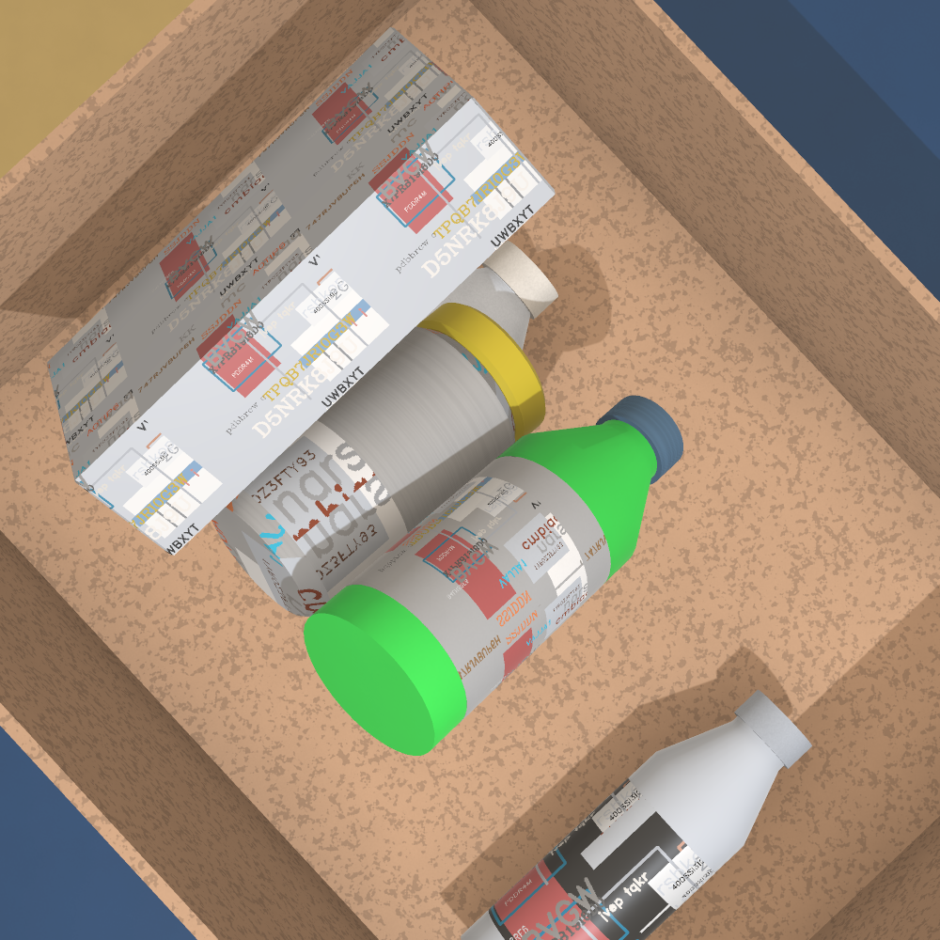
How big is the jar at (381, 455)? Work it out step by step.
True size ≈ 12.2 cm
Endpoints: (245, 569), (516, 343)
Apparent size = √((516 − 245)² + (569 − 343)²) = 353 px
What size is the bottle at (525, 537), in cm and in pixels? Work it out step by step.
True size ≈ 15.3 cm
Endpoints: (343, 708), (663, 409)
Apparent size = √((663 − 343)² + (708 − 409)²) = 438 px
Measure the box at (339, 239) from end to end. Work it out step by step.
True size ≈ 16.9 cm
Endpoints: (85, 488), (479, 104)
Apparent size = √((479 − 85)² + (488 − 104)²) = 550 px
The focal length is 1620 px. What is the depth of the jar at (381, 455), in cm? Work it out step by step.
Distance = focal length × true size ÷ apparent size = 1620 × 12.2 ÷ 353 = 56.0 cm
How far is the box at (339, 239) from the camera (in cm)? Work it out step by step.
Distance = focal length × true size ÷ apparent size = 1620 × 16.9 ÷ 550 = 49.8 cm
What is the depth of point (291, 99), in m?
0.648
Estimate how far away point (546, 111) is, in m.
0.671
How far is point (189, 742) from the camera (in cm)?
65.3
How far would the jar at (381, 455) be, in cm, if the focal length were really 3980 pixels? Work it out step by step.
Distance = focal length × true size ÷ apparent size = 3980 × 12.2 ÷ 353 = 137.6 cm
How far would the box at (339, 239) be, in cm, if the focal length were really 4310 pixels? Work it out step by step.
Distance = focal length × true size ÷ apparent size = 4310 × 16.9 ÷ 550 = 132.4 cm
